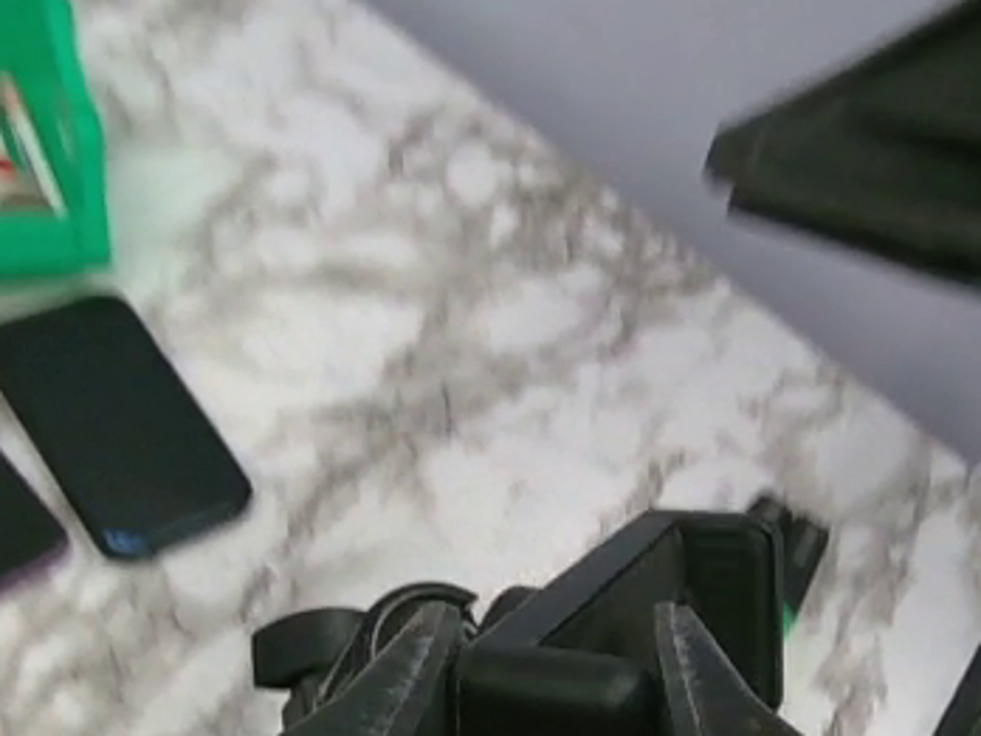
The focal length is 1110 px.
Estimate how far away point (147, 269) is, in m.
0.601
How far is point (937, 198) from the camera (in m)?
0.264
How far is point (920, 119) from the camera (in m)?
0.262
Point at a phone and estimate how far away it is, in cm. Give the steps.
Location: (111, 418)
Edge pixels: (45, 464), (179, 381)
Size in the image = √((179 − 45)² + (464 − 381)²) = 158 px
Physical size ≈ 7.6 cm
Distance = focal length × physical size / size in the image = 1110 × 7.6 / 158 = 53.4 cm
